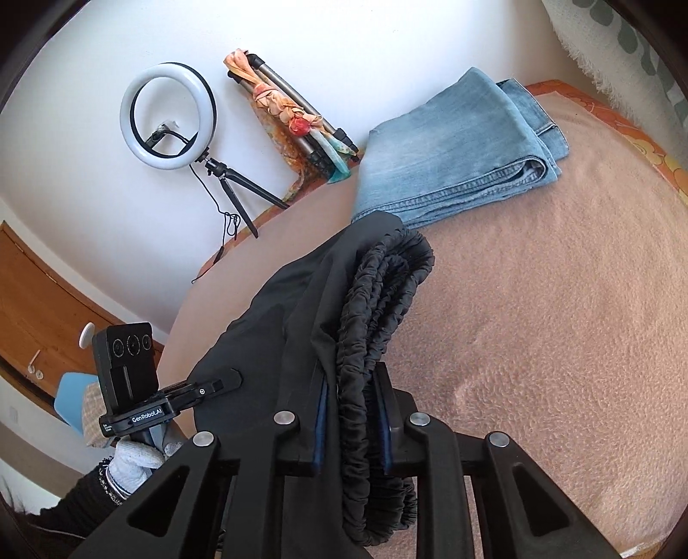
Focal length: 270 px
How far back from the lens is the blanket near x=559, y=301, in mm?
133 mm from the camera.
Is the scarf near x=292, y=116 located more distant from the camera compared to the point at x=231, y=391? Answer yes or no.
Yes.
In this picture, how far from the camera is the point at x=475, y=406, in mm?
Looks like 139 mm.
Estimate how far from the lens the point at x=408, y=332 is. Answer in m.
I'd say 0.200 m.
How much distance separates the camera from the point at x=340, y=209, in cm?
Maybe 37.4 cm.
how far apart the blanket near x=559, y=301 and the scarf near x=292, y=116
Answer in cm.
I'd say 42.6 cm.
